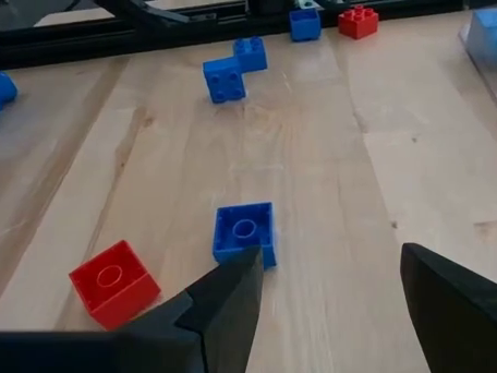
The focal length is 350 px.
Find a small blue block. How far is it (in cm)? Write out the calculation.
Location: (304, 17)
Edges: (289, 26), (321, 24)
Span in pixels = sqrt((321 - 289)^2 + (26 - 24)^2) = 32 px
True span ≈ 3.5 cm
Distance from the camera = focal length * true span / span in pixels = 350 * 3.5 / 32 = 38.3 cm
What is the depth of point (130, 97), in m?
0.35
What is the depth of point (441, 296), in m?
0.08
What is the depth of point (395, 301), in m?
0.18
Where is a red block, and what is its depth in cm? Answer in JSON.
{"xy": [118, 289], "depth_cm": 18.1}
